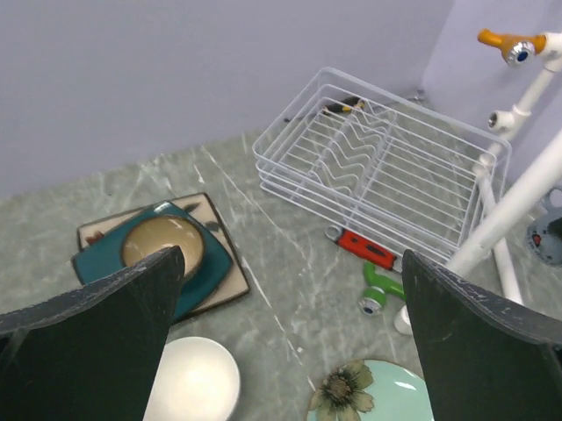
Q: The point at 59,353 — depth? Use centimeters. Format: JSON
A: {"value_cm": 7.8}
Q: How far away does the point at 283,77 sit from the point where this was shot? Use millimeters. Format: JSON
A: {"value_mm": 752}
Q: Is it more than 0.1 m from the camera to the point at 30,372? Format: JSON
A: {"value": false}
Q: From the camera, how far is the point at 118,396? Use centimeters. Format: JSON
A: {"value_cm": 10.2}
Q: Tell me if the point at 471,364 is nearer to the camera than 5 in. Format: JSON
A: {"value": true}
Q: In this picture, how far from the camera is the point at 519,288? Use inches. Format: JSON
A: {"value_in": 25.1}
